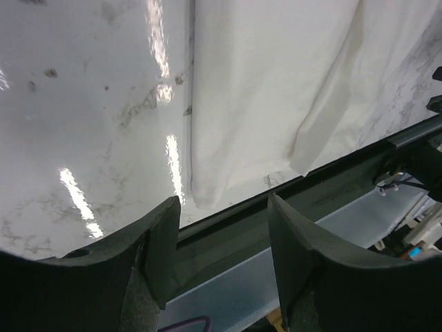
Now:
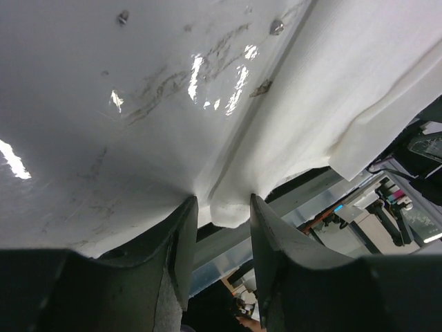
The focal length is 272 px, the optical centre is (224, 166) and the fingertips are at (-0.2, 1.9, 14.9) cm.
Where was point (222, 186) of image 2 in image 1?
[194, 178]
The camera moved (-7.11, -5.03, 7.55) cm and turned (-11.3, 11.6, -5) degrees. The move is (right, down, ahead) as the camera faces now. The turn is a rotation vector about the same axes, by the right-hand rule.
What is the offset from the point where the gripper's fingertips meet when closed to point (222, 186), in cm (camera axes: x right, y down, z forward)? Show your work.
Match in image 1: (194, 178)
Lens distortion: small
Without the rotation = (194, 178) rotated by (11.3, -11.6, 5) degrees = (137, 118)
Shift in x = 137 - 222 = -85 px
Pixels from centre = 137 - 224 = -87 px
Depth = (focal length * move right - pixels from centre * move ahead) / shift = (272 * (-7.11) - (-87) * 7.55) / (-85) = (-1933.92 - (-656.85)) / (-85) = -1277.07 / (-85) = 15.0 cm
Right of the camera = (x - centre x) * depth / focal length = (222 - 224) * 15.0 / 272 = -0.1 cm
Down from the camera = (y - centre y) * depth / focal length = (186 - 166) * 15.0 / 272 = 1.1 cm
From the fingertips = (right, down, depth) - fingertips = (-0.1, 1.1, 15.0) - (-0.2, 1.9, 14.9) = (0.1, -0.8, 0.1) cm
Is that point where the fingertips would close? maybe
